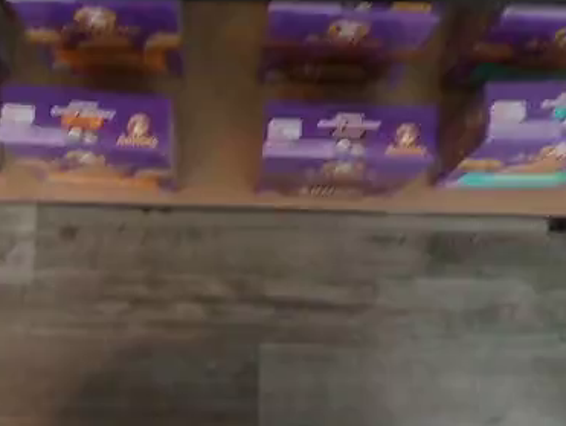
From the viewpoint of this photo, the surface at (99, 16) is 78.6 centimetres away.
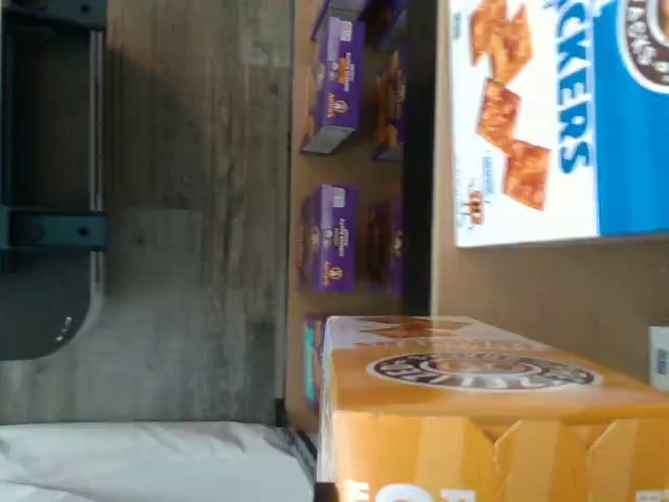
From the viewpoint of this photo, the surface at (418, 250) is 39.0 centimetres away.
